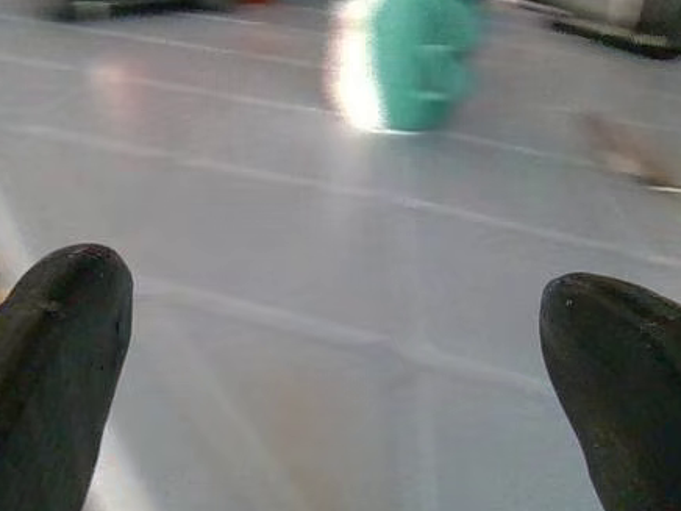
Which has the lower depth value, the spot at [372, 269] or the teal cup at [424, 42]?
The spot at [372, 269].
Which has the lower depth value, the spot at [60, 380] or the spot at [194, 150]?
The spot at [60, 380].
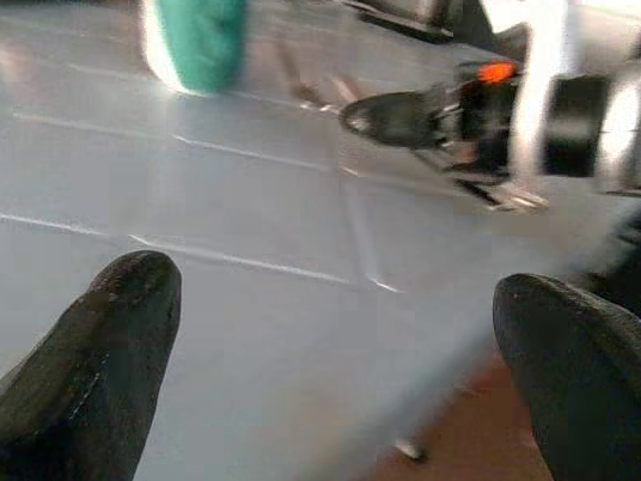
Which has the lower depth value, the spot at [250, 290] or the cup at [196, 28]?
The spot at [250, 290].
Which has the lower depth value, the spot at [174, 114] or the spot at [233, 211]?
The spot at [233, 211].
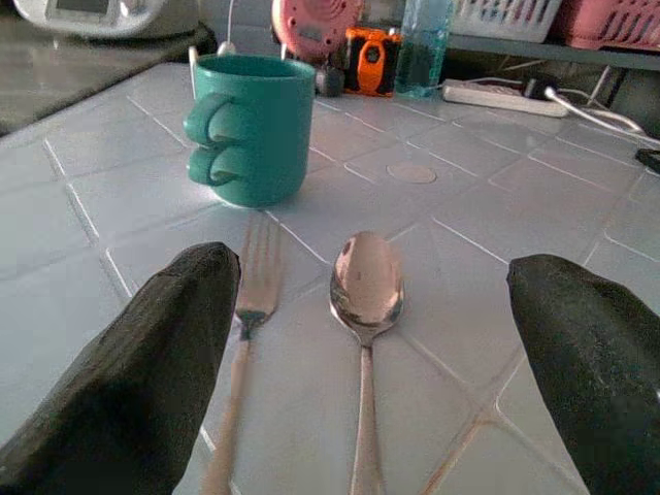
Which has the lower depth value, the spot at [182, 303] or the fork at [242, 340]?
The spot at [182, 303].
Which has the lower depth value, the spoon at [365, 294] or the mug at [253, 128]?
The spoon.
